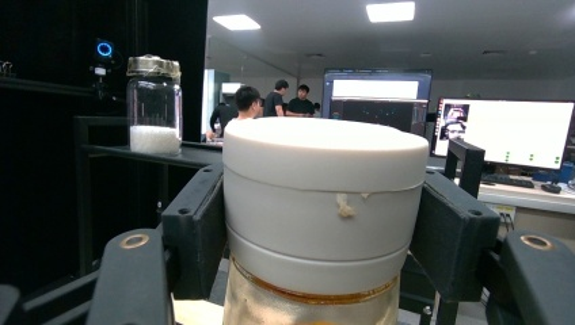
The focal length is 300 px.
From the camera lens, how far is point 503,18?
10.558 ft

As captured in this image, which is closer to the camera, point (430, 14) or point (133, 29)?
point (133, 29)

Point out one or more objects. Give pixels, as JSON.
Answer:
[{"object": "glass jar", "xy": [153, 103]}]

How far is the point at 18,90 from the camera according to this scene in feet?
3.560

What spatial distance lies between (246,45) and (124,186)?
13.089 ft

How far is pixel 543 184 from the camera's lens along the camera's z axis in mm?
1372

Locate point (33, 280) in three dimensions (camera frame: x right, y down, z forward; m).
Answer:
(-1.109, 0.512, 1.284)

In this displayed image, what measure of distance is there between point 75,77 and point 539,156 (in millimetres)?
2234

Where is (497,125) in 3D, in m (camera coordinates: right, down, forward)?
(1.121, -0.208, 1.558)

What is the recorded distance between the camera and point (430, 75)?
3594 mm

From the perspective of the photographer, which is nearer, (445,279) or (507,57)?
(445,279)

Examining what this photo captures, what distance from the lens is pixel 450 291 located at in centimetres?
7.3

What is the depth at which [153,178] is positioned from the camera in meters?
1.520

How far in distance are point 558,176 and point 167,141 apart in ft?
6.029

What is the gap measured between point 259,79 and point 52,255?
4.657 meters

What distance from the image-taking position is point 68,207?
53.53 inches

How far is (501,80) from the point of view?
4986 mm
